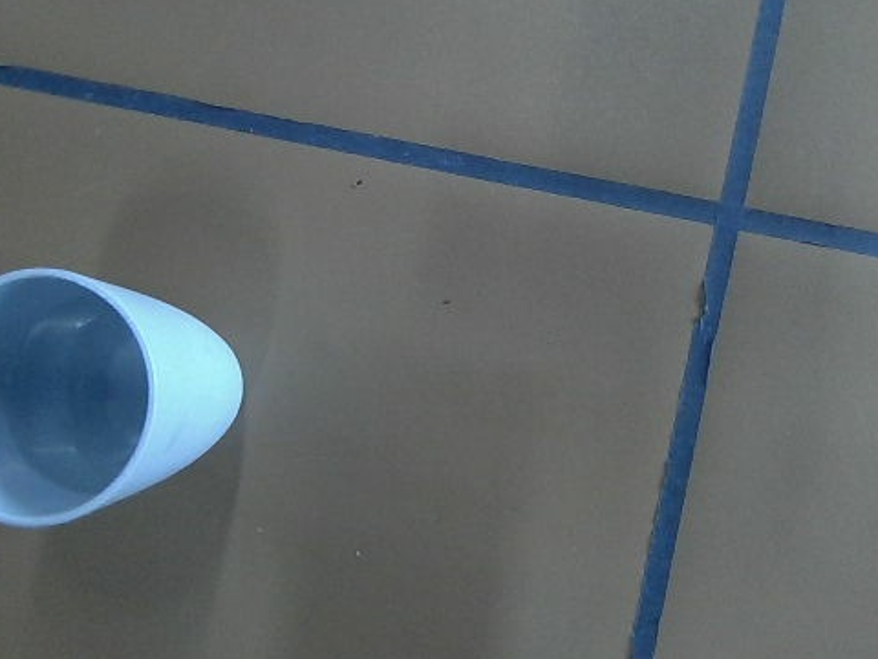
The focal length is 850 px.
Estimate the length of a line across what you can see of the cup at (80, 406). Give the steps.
True span ~ 7.8 cm
Edge pixels: (17, 271), (123, 497)
Apparent span = sqrt((123 - 17)**2 + (497 - 271)**2) = 250 px
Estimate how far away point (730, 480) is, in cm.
34.7
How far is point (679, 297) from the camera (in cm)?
35.5
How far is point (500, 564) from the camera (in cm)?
35.0
